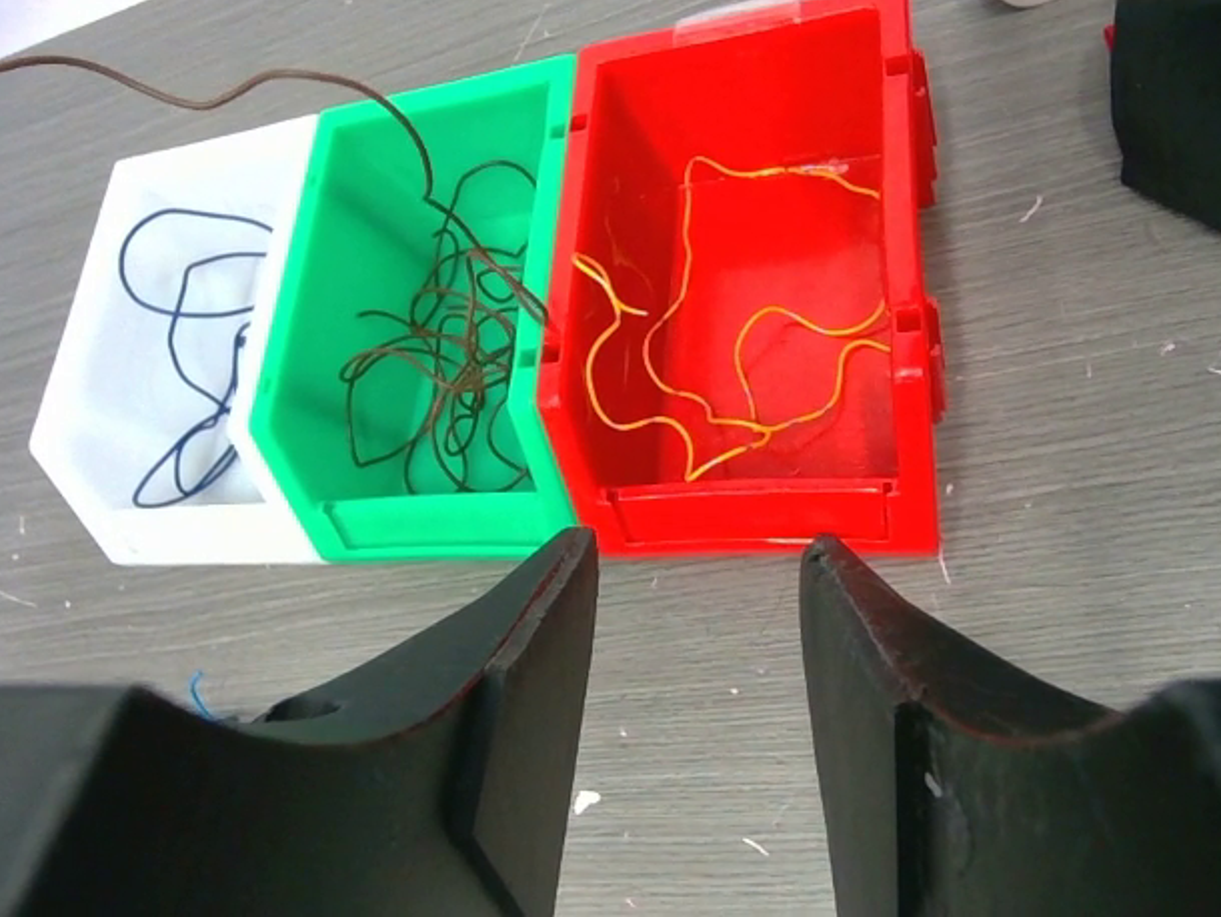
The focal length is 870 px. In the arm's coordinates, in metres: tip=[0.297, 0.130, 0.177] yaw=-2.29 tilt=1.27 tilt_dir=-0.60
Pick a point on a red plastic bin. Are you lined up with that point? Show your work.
Red plastic bin: at (781, 91)
Spot straight below the gripper: (872, 665)
Gap right in the picture ≈ -0.008 m
Gap up in the picture ≈ 0.200 m
Picture right, in the arm's axes = (cos(yaw), sin(yaw)) = (cos(-2.29), sin(-2.29)) = (-0.659, -0.752)
Picture up, in the arm's axes = (-sin(yaw), cos(yaw)) = (0.752, -0.659)
Move = gap right × picture right + gap up × picture up = -0.008 × (-0.659, -0.752) + 0.200 × (0.752, -0.659) = (0.156, -0.126) m
Goal = tip + move = (0.297, 0.130) + (0.156, -0.126) = (0.453, 0.004) m
Length of the move = √(0.156² + (-0.126)²) = 0.201 m
Lined up (within 0.02 m)? 0.201 ≥ 0.02, so no
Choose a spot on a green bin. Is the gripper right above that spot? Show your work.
Green bin: at (487, 117)
Spot straight below the gripper: (872, 665)
Gap right in the picture ≈ -0.123 m
Gap up in the picture ≈ 0.209 m
Picture right, in the arm's axes = (cos(yaw), sin(yaw)) = (cos(-2.29), sin(-2.29)) = (-0.659, -0.752)
Picture up, in the arm's axes = (-sin(yaw), cos(yaw)) = (0.752, -0.659)
Move = gap right × picture right + gap up × picture up = -0.123 × (-0.659, -0.752) + 0.209 × (0.752, -0.659) = (0.238, -0.045) m
Goal = tip + move = (0.297, 0.130) + (0.238, -0.045) = (0.535, 0.085) m
Length of the move = √(0.238² + (-0.045)²) = 0.242 m
Lined up (within 0.02 m)? 0.242 ≥ 0.02, so no
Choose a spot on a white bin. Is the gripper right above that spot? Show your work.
White bin: at (123, 407)
Spot straight below the gripper: (872, 665)
Gap right in the picture ≈ -0.316 m
Gap up in the picture ≈ 0.119 m
Picture right, in the arm's axes = (cos(yaw), sin(yaw)) = (cos(-2.29), sin(-2.29)) = (-0.659, -0.752)
Picture up, in the arm's axes = (-sin(yaw), cos(yaw)) = (0.752, -0.659)
Move = gap right × picture right + gap up × picture up = -0.316 × (-0.659, -0.752) + 0.119 × (0.752, -0.659) = (0.298, 0.159) m
Goal = tip + move = (0.297, 0.130) + (0.298, 0.159) = (0.595, 0.289) m
Length of the move = √(0.298² + 0.159²) = 0.338 m
Lined up (within 0.02 m)? 0.338 ≥ 0.02, so no
